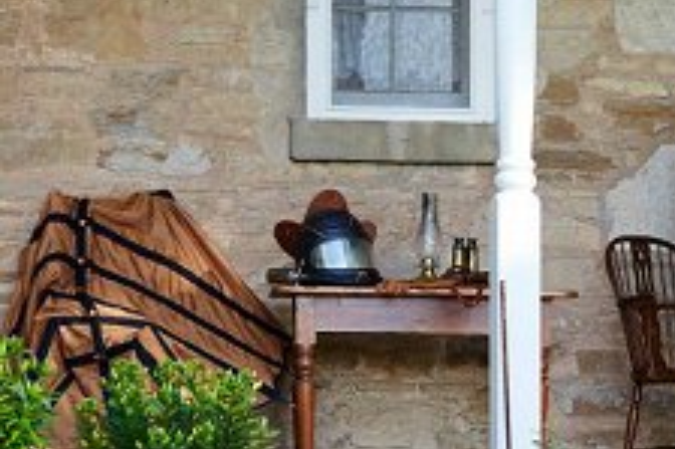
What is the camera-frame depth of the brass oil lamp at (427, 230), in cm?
1013.3
